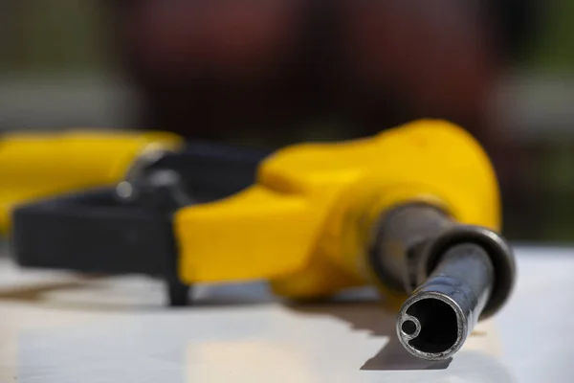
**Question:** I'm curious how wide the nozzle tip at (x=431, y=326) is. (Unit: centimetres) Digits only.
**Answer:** 2.1

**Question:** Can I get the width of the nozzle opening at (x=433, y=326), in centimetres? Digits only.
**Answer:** 1.7

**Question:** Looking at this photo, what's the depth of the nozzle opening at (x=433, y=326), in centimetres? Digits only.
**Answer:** 47.4

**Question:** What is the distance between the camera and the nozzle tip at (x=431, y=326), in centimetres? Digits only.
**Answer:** 47.4

